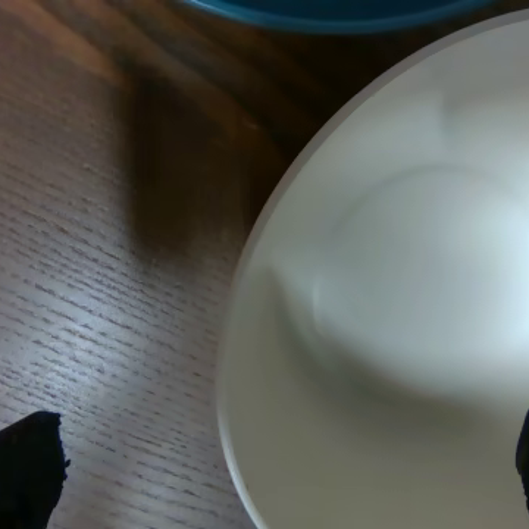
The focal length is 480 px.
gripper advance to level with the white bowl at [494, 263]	9.6 cm
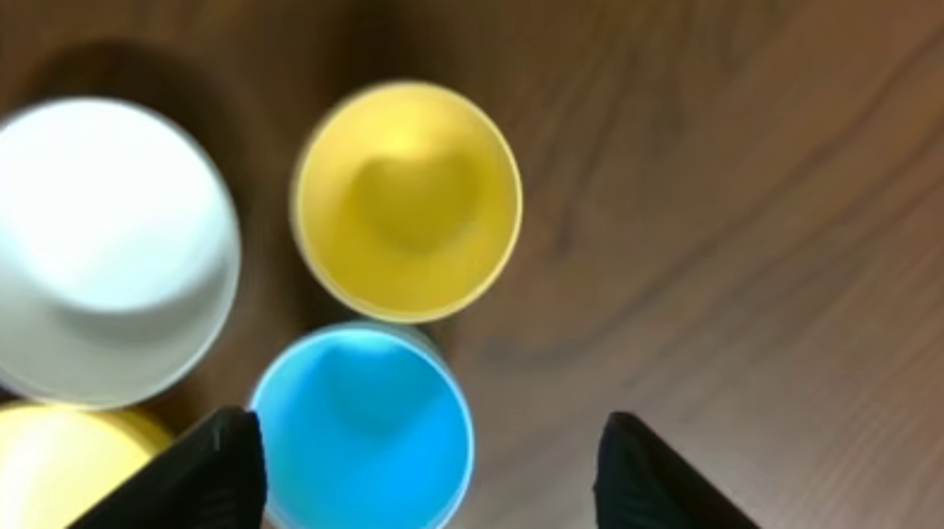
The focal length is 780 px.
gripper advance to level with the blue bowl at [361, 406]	19.5 cm
